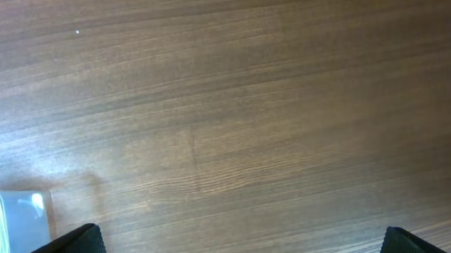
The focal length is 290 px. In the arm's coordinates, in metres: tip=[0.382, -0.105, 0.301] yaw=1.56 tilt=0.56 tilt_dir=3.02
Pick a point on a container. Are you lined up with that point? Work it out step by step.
Container: pixel (4, 216)
Spot straight below the gripper: (228, 188)
Error right in the picture ≈ -0.239 m
Error up in the picture ≈ -0.027 m
Picture right, in the arm's axes = (cos(yaw), sin(yaw)) = (cos(1.56), sin(1.56)) = (0.011, 1.000)
Picture up, in the arm's axes = (-sin(yaw), cos(yaw)) = (-1.000, 0.011)
Move = error right · picture right + error up · picture up = -0.239 · (0.011, 1.000) + (-0.027) · (-1.000, 0.011) = (0.024, -0.239) m
Goal = tip + move = (0.382, -0.105) + (0.024, -0.239) = (0.406, -0.344) m
Distance to move = √(0.024² + (-0.239)²) = 0.240 m
Lined up (within 0.02 m)? 0.240 ≥ 0.02, so no
